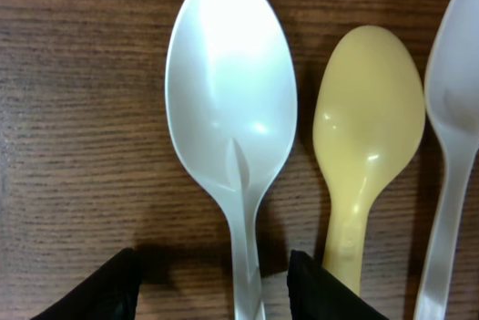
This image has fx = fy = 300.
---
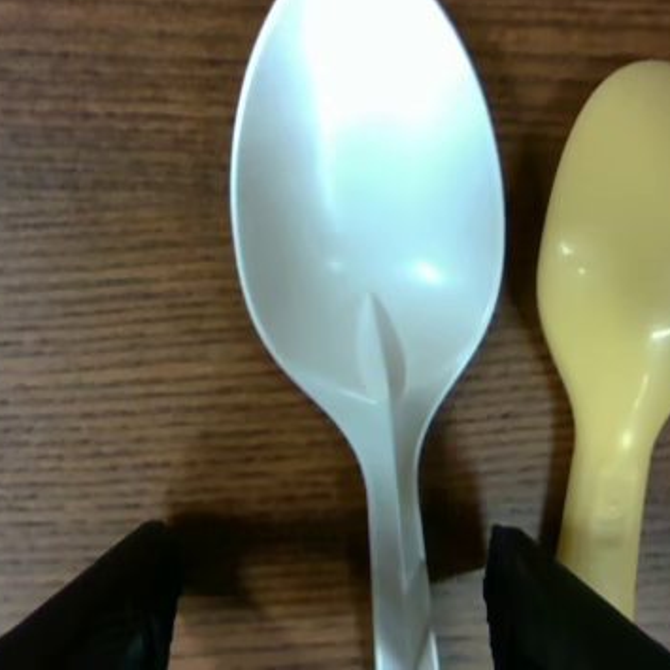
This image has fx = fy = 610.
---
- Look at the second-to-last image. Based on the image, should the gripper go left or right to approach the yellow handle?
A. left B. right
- B
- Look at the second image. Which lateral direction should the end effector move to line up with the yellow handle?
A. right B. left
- A
